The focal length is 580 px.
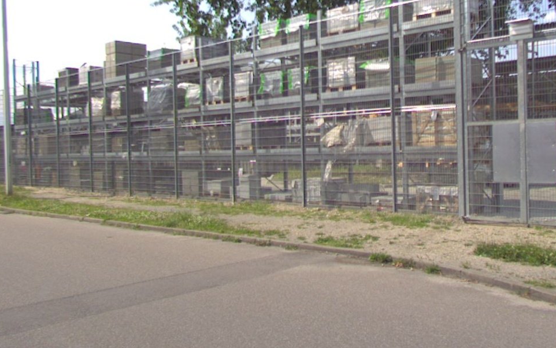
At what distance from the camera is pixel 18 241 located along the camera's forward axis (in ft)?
33.8

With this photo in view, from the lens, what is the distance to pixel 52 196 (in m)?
18.3

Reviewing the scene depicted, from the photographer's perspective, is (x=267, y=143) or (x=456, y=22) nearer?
(x=456, y=22)

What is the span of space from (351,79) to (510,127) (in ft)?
13.7

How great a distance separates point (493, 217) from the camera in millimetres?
9954

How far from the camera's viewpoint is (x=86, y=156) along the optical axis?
67.2ft

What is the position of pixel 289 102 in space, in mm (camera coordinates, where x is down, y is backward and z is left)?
(-1704, -14126, -289)

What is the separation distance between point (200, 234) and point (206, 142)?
5.72m

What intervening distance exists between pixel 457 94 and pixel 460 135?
0.73m

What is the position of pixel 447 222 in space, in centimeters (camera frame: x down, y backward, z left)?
(83, -1012, -303)

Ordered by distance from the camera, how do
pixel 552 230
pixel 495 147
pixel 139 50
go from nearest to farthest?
pixel 552 230 < pixel 495 147 < pixel 139 50

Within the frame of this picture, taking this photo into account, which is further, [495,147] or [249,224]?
[249,224]

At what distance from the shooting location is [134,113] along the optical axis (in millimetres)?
20495

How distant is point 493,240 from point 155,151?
480 inches

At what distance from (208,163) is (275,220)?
4.73 meters

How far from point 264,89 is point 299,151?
2139 mm

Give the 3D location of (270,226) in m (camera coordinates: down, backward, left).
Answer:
(0.88, -10.28, 0.12)

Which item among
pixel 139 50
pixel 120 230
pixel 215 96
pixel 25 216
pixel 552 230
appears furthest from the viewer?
pixel 139 50

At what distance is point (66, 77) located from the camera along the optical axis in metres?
22.9

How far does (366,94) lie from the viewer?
1237 cm

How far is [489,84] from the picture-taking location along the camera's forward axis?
11521mm

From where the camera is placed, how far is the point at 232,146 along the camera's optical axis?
1547 centimetres

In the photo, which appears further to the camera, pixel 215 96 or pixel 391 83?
pixel 215 96
